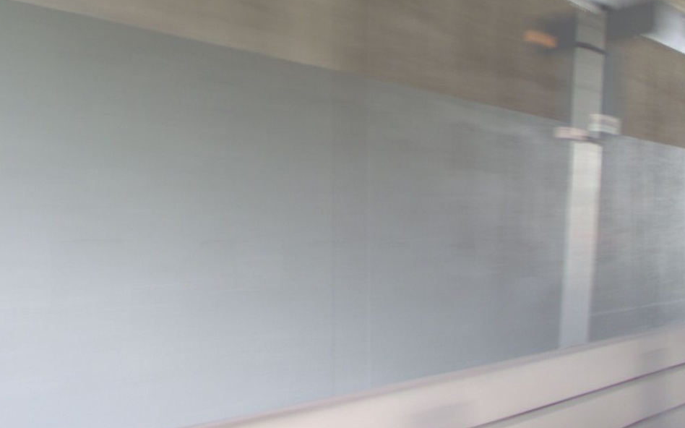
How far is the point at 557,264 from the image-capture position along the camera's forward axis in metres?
8.13

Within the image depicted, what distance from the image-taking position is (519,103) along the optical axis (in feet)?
25.3

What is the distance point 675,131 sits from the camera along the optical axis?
1070 centimetres

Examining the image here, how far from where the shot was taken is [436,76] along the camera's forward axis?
22.1 feet

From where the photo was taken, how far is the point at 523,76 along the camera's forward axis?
7793 mm

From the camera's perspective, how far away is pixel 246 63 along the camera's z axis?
16.9ft

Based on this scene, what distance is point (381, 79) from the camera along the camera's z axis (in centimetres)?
616

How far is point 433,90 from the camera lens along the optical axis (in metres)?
6.66
